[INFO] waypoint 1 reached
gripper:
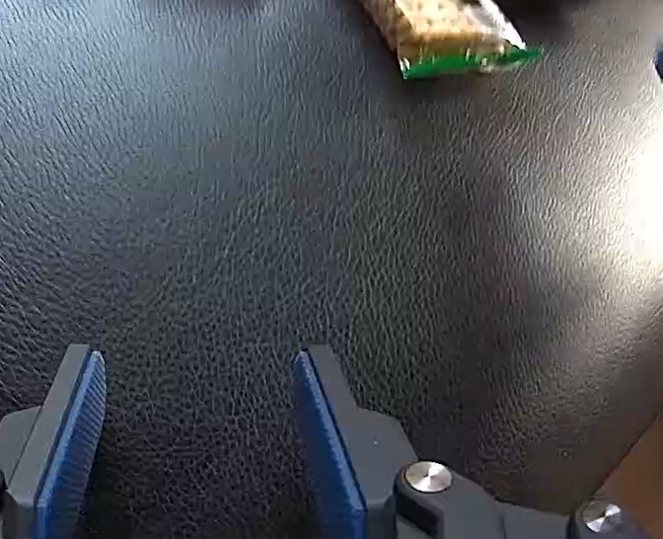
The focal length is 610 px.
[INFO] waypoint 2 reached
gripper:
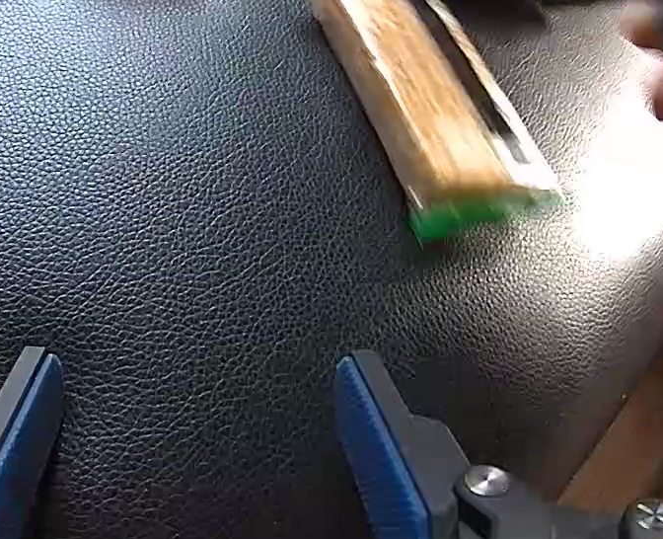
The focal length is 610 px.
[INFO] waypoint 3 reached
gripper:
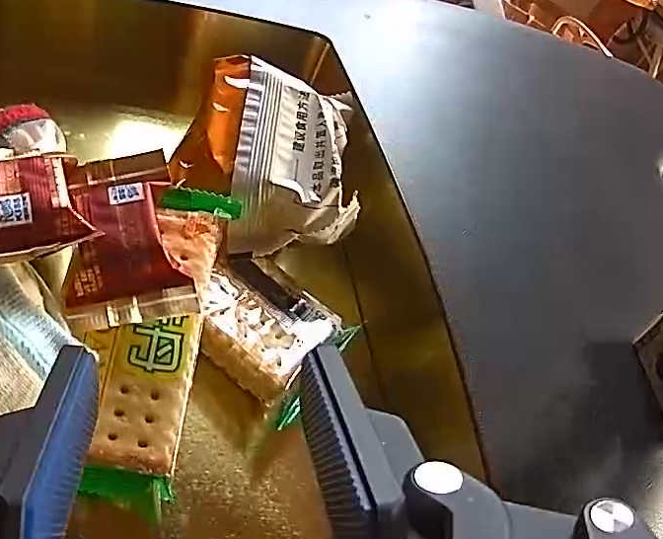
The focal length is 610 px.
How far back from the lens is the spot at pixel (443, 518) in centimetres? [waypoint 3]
7.8 cm
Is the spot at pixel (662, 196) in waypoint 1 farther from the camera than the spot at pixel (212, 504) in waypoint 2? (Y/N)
Y
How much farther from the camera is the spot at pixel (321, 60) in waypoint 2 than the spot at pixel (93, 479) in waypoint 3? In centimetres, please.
3.0 cm
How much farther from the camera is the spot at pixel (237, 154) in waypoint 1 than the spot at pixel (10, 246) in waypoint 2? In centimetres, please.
3.7 cm
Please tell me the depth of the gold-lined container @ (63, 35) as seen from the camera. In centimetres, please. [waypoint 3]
28.1 cm
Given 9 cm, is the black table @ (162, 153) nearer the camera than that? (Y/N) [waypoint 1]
N
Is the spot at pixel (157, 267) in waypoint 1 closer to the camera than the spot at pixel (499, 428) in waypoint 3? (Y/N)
Y
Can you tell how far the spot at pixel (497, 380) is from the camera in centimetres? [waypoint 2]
16.7 cm
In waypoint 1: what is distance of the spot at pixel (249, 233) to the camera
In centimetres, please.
15.9 cm
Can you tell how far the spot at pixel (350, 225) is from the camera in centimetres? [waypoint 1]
17.1 cm
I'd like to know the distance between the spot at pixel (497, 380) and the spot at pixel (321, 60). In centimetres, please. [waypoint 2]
11.6 cm
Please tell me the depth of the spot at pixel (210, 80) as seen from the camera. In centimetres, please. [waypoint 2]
17.4 cm
